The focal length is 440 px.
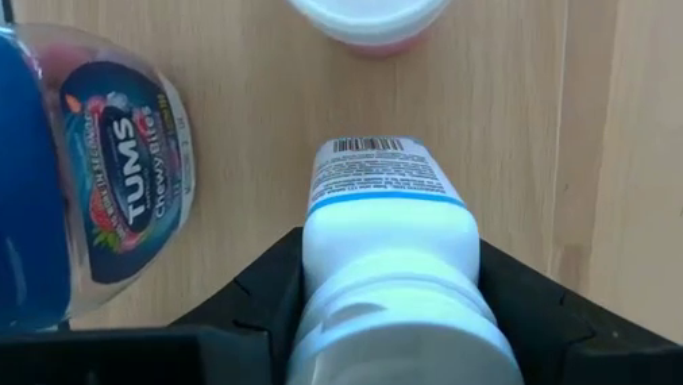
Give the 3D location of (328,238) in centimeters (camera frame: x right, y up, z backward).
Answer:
(-0.2, -0.8, -8.0)

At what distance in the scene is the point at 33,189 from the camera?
3.68 inches

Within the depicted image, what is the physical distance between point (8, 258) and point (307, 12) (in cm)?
7.8

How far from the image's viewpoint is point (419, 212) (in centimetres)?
8.1

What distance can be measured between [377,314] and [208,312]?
2.5cm

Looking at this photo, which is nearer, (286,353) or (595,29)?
(286,353)

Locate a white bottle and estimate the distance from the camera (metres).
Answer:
(390,266), 0.073 metres

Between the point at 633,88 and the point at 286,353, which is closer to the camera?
the point at 286,353

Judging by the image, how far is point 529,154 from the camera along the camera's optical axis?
15.0cm

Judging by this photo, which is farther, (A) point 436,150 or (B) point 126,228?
(A) point 436,150

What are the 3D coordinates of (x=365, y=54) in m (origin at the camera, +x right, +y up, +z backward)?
(0.008, 0.047, -0.148)

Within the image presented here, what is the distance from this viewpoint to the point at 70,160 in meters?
0.101

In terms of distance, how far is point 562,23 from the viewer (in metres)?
0.140

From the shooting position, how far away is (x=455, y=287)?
0.232ft

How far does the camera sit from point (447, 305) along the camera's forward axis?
0.208ft

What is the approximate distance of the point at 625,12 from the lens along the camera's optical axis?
17.5cm

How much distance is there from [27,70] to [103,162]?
0.026 m

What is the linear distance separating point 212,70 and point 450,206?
108 mm
